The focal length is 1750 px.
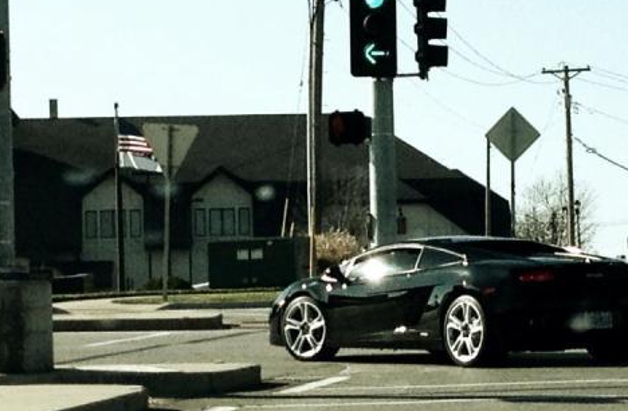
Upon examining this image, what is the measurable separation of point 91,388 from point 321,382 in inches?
109

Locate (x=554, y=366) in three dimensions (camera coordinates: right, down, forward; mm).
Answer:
(2234, 1487, 16231)

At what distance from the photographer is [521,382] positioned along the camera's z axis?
1428 cm

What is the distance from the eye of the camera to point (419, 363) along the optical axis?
1721 cm

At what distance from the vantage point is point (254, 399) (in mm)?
13455

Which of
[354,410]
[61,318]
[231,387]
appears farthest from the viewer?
[61,318]

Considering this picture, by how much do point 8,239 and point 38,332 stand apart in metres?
0.82

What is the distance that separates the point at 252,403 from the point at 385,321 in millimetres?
4220

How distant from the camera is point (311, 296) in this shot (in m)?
17.9

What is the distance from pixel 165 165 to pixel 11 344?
14.7 m

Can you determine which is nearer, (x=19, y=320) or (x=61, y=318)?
(x=19, y=320)

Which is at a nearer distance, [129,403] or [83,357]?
[129,403]

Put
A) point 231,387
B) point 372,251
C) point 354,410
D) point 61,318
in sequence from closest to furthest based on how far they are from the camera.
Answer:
1. point 354,410
2. point 231,387
3. point 372,251
4. point 61,318

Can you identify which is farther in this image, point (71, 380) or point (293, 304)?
point (293, 304)

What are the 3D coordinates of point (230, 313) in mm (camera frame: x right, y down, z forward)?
(-1509, 1944, 31468)

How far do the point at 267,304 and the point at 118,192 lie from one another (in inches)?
1194

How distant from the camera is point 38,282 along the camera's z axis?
1433 cm

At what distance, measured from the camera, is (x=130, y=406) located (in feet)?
40.5

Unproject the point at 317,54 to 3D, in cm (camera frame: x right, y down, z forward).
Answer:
(8, -342, 3959)

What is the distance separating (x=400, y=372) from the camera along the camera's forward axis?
15.9 m

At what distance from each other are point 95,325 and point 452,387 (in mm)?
12726

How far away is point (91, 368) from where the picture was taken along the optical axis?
14.8 meters

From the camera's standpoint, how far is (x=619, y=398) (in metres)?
12.5
